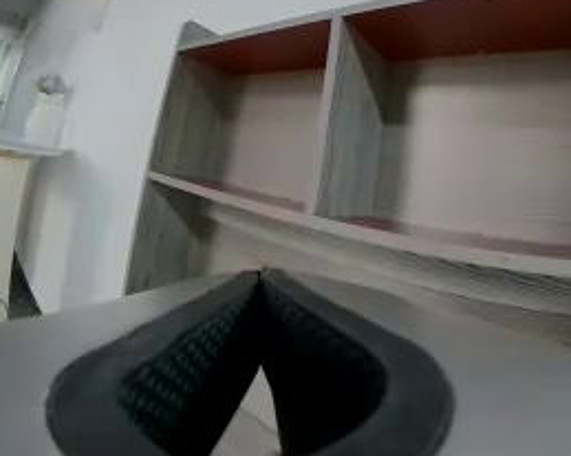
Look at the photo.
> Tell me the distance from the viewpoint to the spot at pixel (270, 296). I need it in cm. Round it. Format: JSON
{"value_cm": 11}
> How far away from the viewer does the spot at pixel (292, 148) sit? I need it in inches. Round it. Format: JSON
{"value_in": 18}
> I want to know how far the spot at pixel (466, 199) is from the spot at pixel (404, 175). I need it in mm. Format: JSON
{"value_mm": 70}
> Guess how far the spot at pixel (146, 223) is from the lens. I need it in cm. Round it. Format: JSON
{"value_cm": 50}
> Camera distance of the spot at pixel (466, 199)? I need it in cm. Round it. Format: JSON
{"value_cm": 32}
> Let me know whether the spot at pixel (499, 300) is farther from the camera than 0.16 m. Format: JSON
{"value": true}
